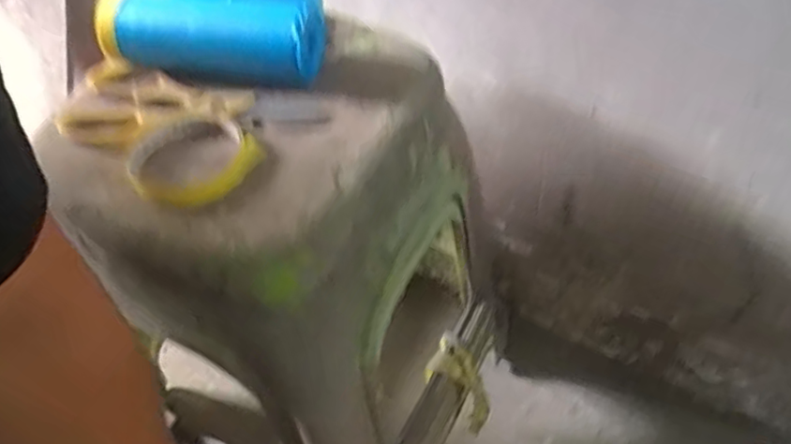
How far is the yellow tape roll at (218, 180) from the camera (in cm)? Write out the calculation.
Edge pixels: (127, 158), (264, 158)
Actual size across the view ≈ 10.1 cm
Apparent size = 264 - 127 = 137 px
Focal length ≈ 640 px
Depth = focal length · actual size / apparent size = 640 · 10.1 / 137 = 47.2 cm
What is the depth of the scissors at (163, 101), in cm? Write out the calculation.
Edge pixels: (87, 71), (250, 110)
Actual size across the view ≈ 13.1 cm
Apparent size = √((250 - 87)² + (110 - 71)²) = 168 px
Depth = focal length · actual size / apparent size = 640 · 13.1 / 168 = 49.9 cm
